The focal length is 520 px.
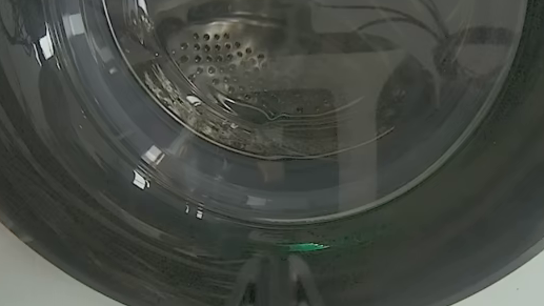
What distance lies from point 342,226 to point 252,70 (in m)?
0.136

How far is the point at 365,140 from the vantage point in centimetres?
39.3

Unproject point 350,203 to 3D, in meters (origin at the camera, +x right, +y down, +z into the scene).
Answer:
(0.060, 0.039, 0.392)

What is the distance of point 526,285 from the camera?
1.411 ft

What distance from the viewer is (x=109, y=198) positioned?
0.381 meters

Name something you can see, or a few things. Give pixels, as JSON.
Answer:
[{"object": "perforated steel drum", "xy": [230, 58]}]

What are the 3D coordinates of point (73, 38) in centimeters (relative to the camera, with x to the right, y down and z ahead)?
(-13.7, -7.9, 35.8)

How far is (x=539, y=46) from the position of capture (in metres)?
0.317

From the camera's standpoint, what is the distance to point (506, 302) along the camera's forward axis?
44.0 centimetres

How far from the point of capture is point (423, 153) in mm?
374

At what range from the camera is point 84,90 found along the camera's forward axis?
0.370m

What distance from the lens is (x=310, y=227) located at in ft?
1.281

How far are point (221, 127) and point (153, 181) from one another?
0.223 feet

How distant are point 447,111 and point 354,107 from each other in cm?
6.7

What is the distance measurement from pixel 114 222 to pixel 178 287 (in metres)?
0.072
